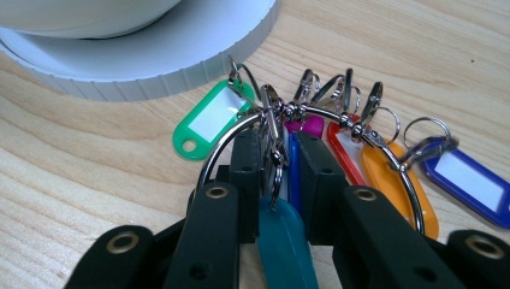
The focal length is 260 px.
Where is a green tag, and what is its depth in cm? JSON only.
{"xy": [211, 117], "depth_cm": 12.6}
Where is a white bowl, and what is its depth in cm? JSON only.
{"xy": [77, 19], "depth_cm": 9.3}
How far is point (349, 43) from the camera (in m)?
0.148
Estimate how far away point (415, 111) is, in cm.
13.1
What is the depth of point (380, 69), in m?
0.142
